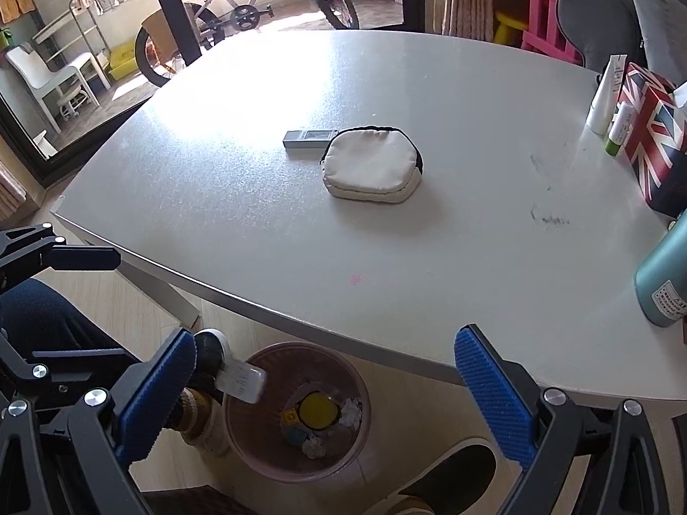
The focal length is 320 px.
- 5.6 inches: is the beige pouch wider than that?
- Nope.
